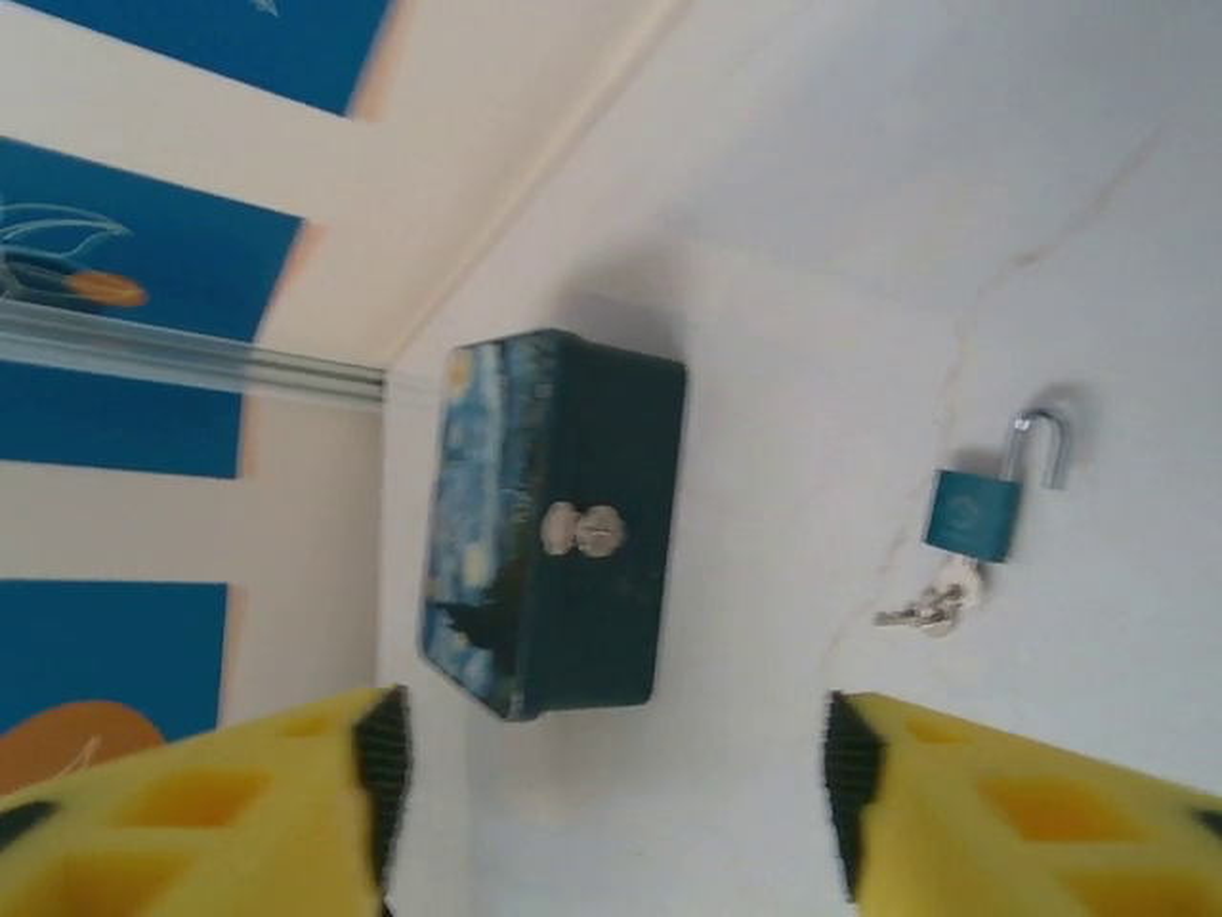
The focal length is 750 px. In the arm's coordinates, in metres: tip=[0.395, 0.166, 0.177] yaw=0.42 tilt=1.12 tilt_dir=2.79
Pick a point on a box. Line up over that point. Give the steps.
Box: pixel (554, 516)
Where the gripper would land: (1183, 677)
Offset right in the image ≈ -0.200 m
Offset up in the image ≈ 0.058 m
Image right, in the arm's axes = (cos(yaw), sin(yaw)) = (cos(0.42), sin(0.42)) = (0.913, 0.408)
Image up, in the arm's axes = (-sin(yaw), cos(yaw)) = (-0.408, 0.913)
Move = offset right × image right + offset up × image up = -0.200 × (0.913, 0.408) + 0.058 × (-0.408, 0.913) = (-0.206, -0.029) m
Target = tip + move = (0.395, 0.166) + (-0.206, -0.029) = (0.189, 0.137) m
Distance to move = √((-0.206)² + (-0.029)²) = 0.208 m
Lined up already (within 0.02 m)? 0.208 ≥ 0.02, so no
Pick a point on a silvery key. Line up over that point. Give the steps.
Silvery key: pixel (932, 610)
Where the gripper would land: (1183, 677)
Offset right in the image ≈ -0.067 m
Offset up in the image ≈ 0.017 m
Image right, in the arm's axes = (cos(yaw), sin(yaw)) = (cos(0.42), sin(0.42)) = (0.913, 0.408)
Image up, in the arm's axes = (-sin(yaw), cos(yaw)) = (-0.408, 0.913)
Move = offset right × image right + offset up × image up = -0.067 × (0.913, 0.408) + 0.017 × (-0.408, 0.913) = (-0.068, -0.012) m
Target = tip + move = (0.395, 0.166) + (-0.068, -0.012) = (0.327, 0.154) m
Distance to move = √((-0.068)² + (-0.012)²) = 0.069 m
Lined up already (within 0.02 m)? 0.069 ≥ 0.02, so no
